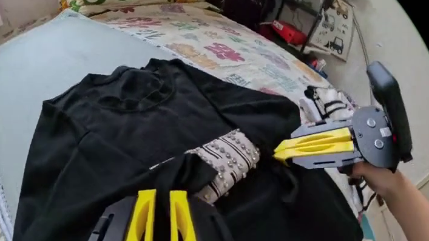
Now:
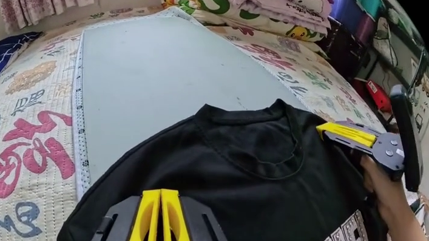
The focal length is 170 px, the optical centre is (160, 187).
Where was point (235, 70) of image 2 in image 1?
[94, 42]
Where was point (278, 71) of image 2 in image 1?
[141, 31]
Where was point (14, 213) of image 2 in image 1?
out of view
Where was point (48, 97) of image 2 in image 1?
out of view
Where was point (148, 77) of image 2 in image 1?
[31, 68]
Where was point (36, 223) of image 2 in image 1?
out of view
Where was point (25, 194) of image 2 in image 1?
out of view
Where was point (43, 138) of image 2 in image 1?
out of view
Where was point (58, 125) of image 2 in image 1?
out of view
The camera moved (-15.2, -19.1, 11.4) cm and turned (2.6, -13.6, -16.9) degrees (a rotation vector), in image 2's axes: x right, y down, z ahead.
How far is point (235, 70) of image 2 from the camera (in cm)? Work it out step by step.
In image 1: (94, 42)
Lens distortion: too large to triangulate
Depth ≈ 33.2 cm
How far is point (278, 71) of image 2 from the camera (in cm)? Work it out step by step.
In image 1: (141, 31)
Lens distortion: too large to triangulate
Depth ≈ 37.2 cm
